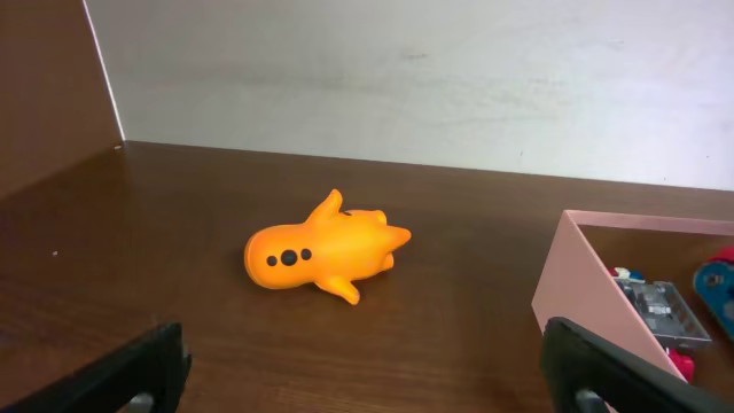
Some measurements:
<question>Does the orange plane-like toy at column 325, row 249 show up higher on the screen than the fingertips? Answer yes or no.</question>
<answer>yes</answer>
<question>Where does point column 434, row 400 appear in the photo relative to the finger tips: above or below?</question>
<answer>below</answer>
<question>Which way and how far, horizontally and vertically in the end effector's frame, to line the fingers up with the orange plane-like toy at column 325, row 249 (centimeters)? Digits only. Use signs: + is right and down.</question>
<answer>-3.7, 10.2</answer>
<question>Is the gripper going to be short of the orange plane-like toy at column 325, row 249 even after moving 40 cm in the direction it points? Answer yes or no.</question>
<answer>no</answer>
